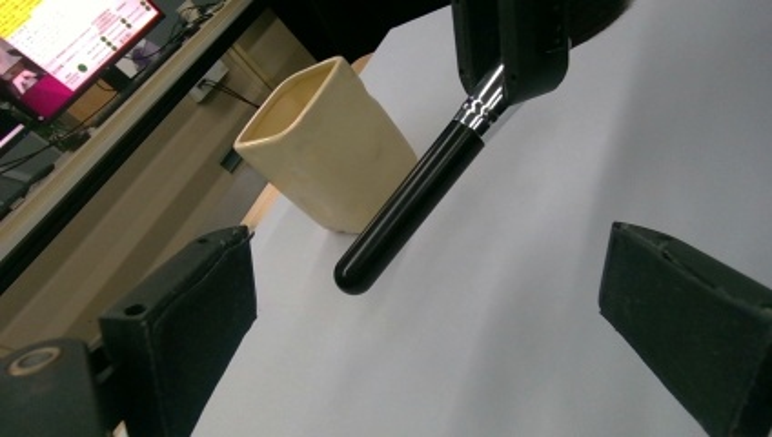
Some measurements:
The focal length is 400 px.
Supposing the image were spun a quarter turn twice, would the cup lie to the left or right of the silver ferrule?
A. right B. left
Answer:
A. right
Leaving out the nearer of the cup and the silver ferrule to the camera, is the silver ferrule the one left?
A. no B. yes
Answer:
A. no
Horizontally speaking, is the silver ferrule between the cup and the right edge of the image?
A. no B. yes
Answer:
B. yes
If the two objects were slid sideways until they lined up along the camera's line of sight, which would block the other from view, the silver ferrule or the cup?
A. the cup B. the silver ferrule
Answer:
B. the silver ferrule
